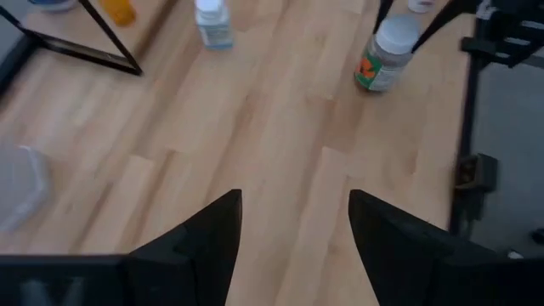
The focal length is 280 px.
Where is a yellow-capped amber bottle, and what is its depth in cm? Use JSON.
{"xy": [116, 12], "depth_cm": 41.7}
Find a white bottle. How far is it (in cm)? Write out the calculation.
Pixel: (212, 14)
Edges: (198, 26), (229, 21)
Size in pixels = √((229 - 198)² + (26 - 21)²) = 31 px
Physical size ≈ 4.9 cm
Distance from the camera = focal length · physical size / size in pixels = 280 · 4.9 / 31 = 44.3 cm
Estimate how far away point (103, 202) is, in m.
0.396
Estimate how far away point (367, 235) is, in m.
0.089
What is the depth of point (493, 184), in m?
0.349
